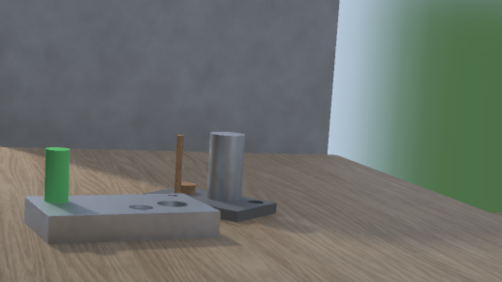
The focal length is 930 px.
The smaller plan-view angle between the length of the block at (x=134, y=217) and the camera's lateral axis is 26 degrees.
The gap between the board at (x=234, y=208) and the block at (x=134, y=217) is 24 millimeters.
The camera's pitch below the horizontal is 7 degrees.
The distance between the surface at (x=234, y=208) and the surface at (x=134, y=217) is 146 millimeters.
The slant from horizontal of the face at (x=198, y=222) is 90 degrees.
